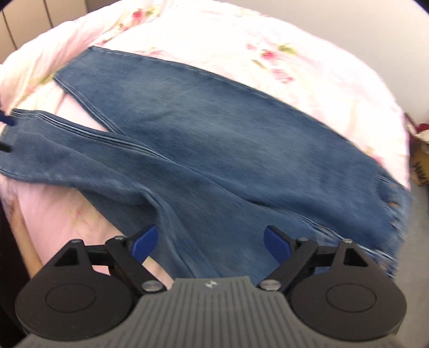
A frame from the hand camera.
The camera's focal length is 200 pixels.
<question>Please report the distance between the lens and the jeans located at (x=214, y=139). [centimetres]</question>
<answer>~29.0 cm</answer>
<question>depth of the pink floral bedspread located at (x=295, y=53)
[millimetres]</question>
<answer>~442 mm</answer>
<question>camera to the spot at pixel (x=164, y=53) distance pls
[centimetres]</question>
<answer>~42.5 cm</answer>
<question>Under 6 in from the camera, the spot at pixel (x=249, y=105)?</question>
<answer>No</answer>
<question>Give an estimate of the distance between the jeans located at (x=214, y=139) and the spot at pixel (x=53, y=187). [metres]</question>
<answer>~0.278 m</answer>
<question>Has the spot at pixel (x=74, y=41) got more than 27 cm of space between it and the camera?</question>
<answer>Yes</answer>
